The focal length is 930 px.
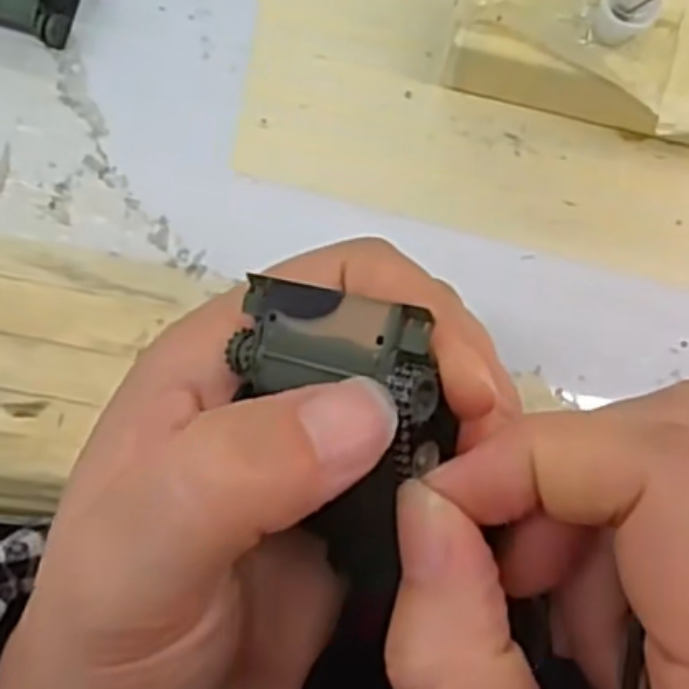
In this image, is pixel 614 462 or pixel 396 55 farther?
pixel 396 55

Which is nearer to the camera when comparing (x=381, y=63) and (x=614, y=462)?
(x=614, y=462)

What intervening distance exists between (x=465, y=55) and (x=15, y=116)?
4.81 inches

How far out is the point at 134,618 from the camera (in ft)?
0.491

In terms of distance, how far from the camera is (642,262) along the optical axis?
0.828 ft

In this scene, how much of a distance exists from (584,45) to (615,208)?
2.01 inches

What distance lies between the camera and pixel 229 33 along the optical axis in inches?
10.31

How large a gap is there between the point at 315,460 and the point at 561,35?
13.4cm

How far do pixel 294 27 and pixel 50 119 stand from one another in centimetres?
7.0

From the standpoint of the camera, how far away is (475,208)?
256mm

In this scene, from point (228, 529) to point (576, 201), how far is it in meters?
0.153

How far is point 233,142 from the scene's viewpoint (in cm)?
25.8

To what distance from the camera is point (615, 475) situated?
13.7cm

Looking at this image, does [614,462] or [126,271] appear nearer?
[614,462]

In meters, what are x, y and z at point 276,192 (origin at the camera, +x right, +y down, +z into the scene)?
(-0.018, -0.042, 0.257)

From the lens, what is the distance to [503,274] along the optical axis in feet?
0.838

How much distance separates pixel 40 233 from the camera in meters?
0.260

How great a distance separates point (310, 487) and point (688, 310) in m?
0.149

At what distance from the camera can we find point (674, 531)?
133 millimetres

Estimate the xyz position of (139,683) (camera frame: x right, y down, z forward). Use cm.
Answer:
(-3.2, 5.4, 16.2)

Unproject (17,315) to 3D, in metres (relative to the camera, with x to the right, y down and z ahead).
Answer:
(-0.083, -0.008, 0.258)
